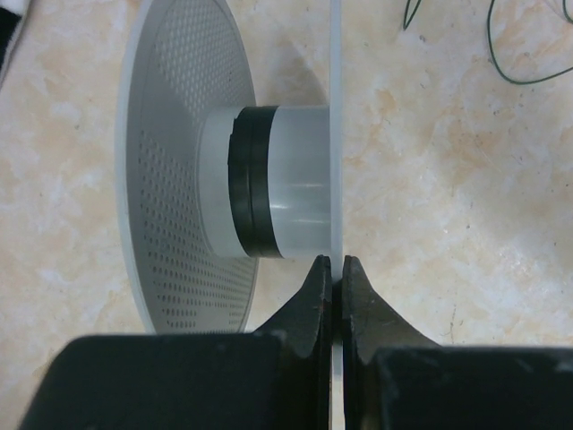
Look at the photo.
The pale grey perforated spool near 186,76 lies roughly 9.6 centimeters from the fingertips.
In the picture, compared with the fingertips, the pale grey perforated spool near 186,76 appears higher.
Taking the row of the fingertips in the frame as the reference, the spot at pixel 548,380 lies below it.
